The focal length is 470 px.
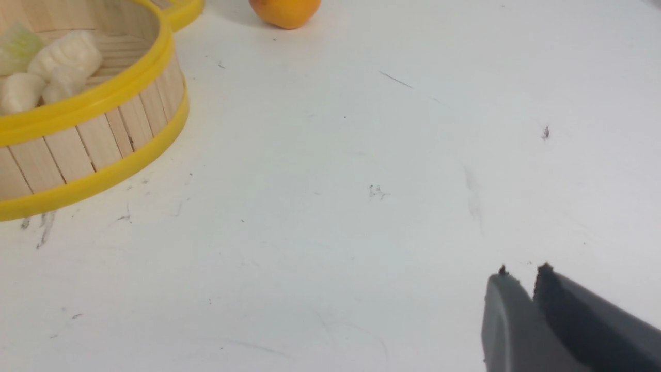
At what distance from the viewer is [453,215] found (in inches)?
11.83

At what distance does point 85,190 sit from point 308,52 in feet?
0.804

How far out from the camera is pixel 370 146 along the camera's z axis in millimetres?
352

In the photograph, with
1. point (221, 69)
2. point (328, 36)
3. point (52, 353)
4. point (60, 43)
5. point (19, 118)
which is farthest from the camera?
point (328, 36)

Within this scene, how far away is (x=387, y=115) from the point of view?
382 millimetres

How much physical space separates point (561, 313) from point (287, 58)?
0.403m

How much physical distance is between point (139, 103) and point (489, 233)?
0.786 ft

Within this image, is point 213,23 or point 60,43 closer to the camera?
point 60,43

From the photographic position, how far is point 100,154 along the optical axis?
302 millimetres

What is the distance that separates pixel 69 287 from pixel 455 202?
235mm

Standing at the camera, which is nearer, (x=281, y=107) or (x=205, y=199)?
(x=205, y=199)

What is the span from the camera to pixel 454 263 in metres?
0.272

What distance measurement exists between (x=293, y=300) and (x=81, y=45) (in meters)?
0.265

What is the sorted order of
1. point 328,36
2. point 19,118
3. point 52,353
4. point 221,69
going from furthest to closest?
point 328,36, point 221,69, point 19,118, point 52,353

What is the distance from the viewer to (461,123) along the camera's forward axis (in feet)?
1.227

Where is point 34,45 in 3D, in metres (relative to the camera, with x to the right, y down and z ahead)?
(-0.243, -0.119, 0.373)

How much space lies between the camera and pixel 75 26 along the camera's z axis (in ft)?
1.376

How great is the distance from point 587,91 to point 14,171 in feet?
1.426

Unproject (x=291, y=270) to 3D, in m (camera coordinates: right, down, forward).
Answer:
(-0.028, 0.044, 0.267)

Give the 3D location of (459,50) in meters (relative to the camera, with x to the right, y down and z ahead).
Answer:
(0.118, -0.143, 0.465)

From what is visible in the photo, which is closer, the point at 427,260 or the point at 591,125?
the point at 427,260

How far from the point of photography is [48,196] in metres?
0.294

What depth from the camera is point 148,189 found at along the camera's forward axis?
1.036 ft
